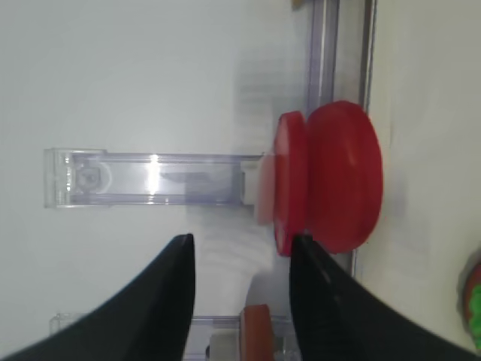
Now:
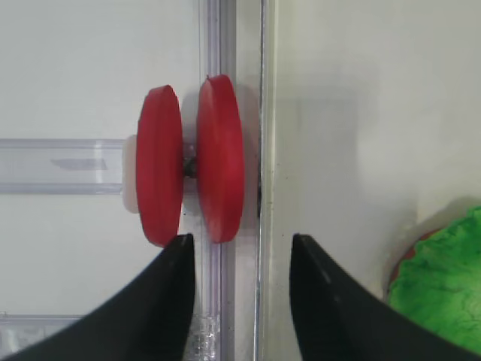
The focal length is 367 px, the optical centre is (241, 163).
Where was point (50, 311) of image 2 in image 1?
hidden
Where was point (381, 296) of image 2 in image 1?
[456, 300]
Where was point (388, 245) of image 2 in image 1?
[465, 254]
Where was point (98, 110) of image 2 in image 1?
[204, 125]
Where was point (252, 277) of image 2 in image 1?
hidden
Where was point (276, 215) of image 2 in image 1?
hidden
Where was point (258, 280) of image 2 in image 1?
hidden
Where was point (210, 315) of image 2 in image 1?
hidden
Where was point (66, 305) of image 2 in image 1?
hidden
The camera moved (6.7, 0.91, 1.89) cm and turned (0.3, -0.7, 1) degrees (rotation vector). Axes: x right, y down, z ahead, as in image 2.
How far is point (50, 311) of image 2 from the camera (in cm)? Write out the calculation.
Match in image 1: hidden, so can't triangulate
Estimated depth ≈ 23.9 cm
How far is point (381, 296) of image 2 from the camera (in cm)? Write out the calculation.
Match in image 1: (456, 300)
Lens distortion: small
Corrected for the turn = (456, 300) rotated by (-0.3, 0.7, -1) degrees = (465, 299)
Disparity in x = 465 - 381 = 84 px
Pixels from centre = 465 - 241 = 224 px
Depth = (focal length × move right - pixels from centre × move ahead) / disparity = (367 × 6.7 - 224 × 1.89) / 84 = (2458.9 - 423.36) / 84 = 2035.54 / 84 = 24.2 cm
